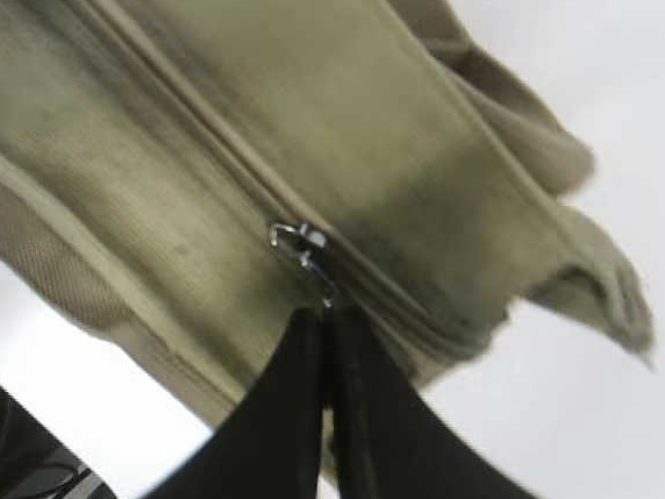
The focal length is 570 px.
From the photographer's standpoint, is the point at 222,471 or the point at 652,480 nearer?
the point at 222,471

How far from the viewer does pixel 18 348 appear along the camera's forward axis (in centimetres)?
32.0

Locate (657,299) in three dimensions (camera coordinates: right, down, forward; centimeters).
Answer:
(19.7, 3.0, 34.7)

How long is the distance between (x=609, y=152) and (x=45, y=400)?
0.35m

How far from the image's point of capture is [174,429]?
1.107 feet

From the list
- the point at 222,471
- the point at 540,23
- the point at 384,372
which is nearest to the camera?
the point at 222,471

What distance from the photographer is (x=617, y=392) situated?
1.169ft

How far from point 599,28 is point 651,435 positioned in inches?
9.87

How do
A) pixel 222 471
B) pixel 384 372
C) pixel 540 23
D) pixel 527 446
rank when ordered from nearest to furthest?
pixel 222 471 < pixel 384 372 < pixel 540 23 < pixel 527 446

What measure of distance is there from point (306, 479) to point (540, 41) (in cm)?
30.7

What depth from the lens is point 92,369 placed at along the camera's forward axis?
326 millimetres

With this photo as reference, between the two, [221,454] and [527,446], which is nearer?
[221,454]

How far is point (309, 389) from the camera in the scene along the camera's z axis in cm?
8.8

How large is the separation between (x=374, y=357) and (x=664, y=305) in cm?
31.8

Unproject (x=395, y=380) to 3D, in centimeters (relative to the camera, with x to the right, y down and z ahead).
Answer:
(1.0, 2.1, 9.0)

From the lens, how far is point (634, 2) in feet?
1.03

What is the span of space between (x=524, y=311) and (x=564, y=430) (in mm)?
83

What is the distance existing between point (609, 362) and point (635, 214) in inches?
3.60

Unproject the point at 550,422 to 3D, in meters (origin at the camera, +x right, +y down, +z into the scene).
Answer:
(0.135, 0.107, 0.357)

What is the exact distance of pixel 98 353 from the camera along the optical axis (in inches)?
12.78

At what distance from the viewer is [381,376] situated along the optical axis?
0.09 metres

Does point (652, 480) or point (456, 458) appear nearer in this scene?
point (456, 458)

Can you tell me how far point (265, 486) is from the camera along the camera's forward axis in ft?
0.21
